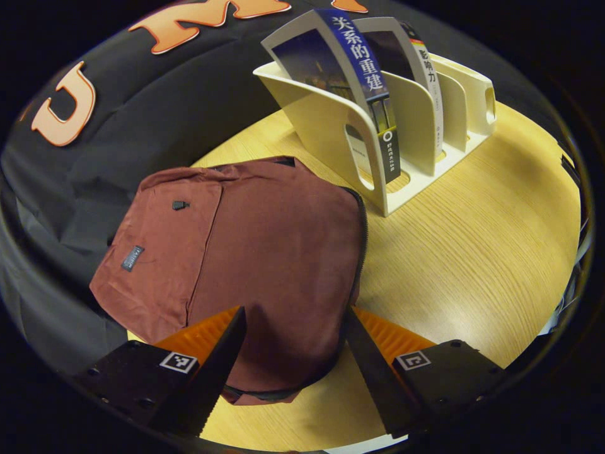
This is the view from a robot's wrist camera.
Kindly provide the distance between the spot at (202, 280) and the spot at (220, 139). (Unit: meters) 0.502 m
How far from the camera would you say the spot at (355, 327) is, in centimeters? 12.2 cm
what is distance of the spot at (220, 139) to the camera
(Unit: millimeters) 519 mm
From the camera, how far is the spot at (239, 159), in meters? 0.425 m
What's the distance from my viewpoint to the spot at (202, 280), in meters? 0.205 m
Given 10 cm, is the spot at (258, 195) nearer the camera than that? No
